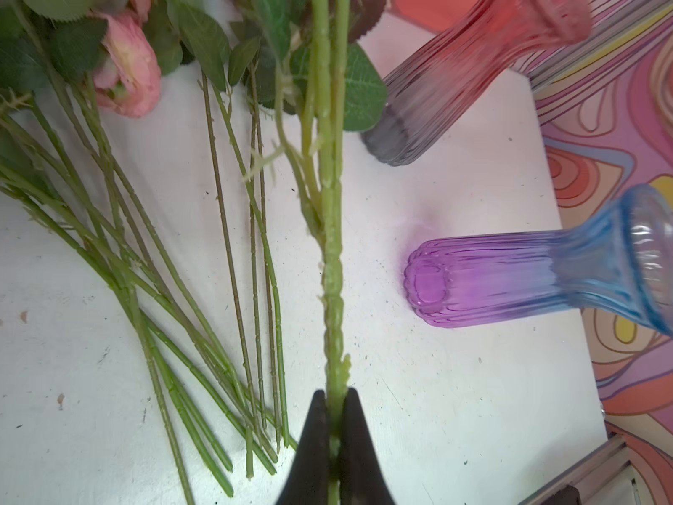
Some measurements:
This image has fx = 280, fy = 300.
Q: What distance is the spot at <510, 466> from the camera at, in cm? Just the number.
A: 40.8
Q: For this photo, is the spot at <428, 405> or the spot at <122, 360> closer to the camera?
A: spot at <122, 360>
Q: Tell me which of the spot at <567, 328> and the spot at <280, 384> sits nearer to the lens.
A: spot at <280, 384>
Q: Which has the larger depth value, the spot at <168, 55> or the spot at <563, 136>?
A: spot at <563, 136>
